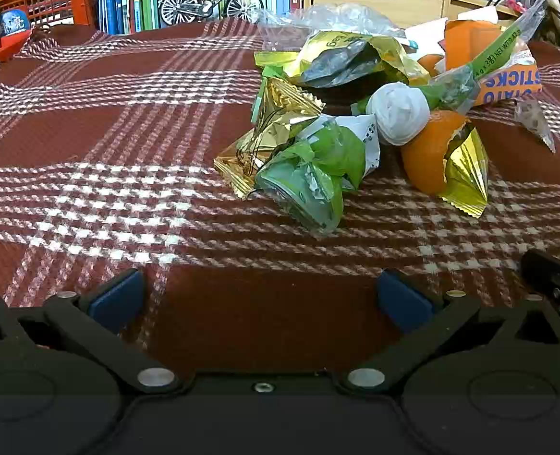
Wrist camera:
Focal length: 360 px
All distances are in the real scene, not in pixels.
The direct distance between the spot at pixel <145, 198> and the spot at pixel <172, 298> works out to 71 mm.
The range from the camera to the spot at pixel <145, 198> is 192 mm.
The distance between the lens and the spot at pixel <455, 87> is 201 mm.
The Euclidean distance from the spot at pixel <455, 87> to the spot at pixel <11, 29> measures 730 mm.
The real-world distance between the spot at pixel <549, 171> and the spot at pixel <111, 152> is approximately 331 mm.
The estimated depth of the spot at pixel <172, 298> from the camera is 147 mm.
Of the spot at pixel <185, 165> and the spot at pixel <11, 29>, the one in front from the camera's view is the spot at pixel <185, 165>.
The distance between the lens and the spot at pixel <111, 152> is 224 mm.
